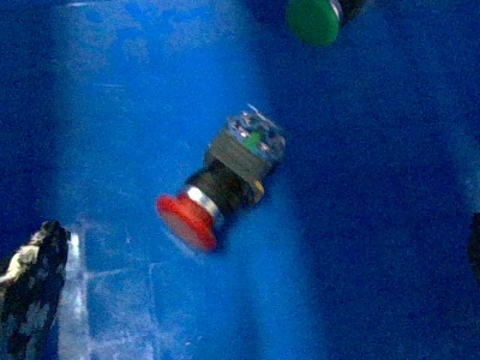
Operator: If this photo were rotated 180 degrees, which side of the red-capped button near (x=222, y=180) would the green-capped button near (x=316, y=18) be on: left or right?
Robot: left
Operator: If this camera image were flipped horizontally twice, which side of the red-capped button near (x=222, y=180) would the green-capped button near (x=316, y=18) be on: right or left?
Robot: right
